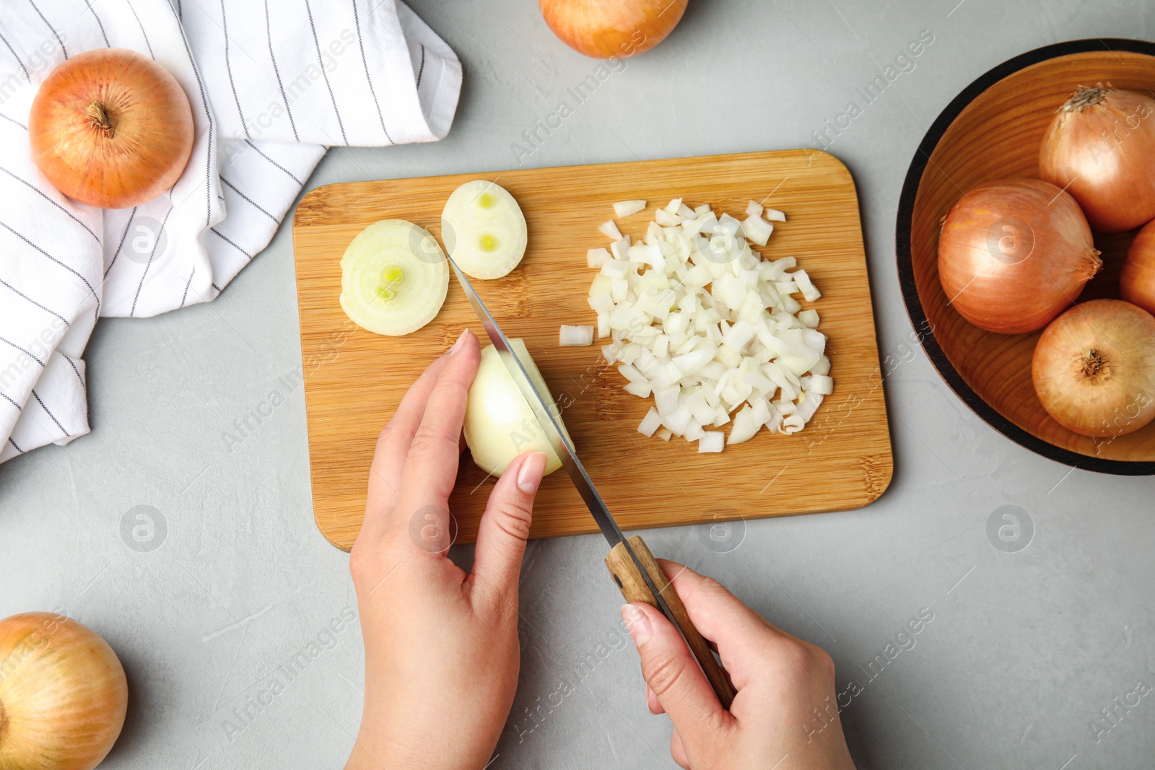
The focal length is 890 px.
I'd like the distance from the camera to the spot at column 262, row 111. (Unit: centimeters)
48.3 cm.
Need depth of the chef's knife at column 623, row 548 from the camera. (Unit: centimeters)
38.9 cm.
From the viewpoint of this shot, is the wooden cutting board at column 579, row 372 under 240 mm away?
No.
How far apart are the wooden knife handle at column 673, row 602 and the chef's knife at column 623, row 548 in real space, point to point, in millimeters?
35 mm.
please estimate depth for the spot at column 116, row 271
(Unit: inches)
19.1 in.
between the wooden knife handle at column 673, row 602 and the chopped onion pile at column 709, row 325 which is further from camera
The chopped onion pile.
